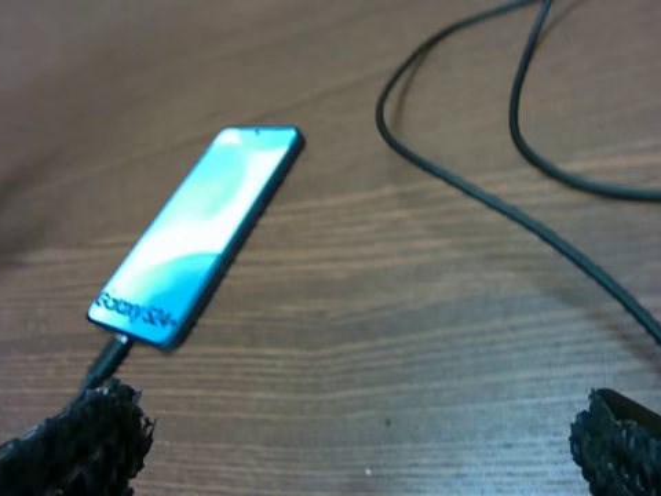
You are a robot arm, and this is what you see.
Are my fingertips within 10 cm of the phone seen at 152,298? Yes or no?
No
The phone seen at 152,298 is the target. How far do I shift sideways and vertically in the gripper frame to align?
12.0 cm left; 5.6 cm down
